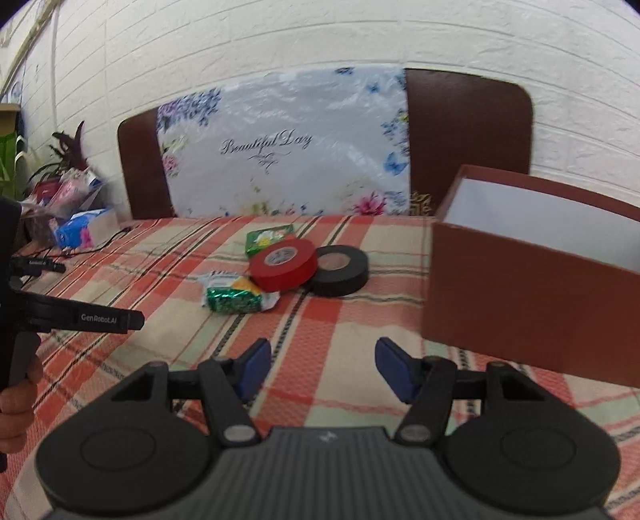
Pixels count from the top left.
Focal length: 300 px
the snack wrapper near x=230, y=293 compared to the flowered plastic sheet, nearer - The snack wrapper
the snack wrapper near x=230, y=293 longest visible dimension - 7.0 centimeters
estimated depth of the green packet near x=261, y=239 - 36.5 centimeters
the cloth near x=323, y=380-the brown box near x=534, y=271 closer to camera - The brown box
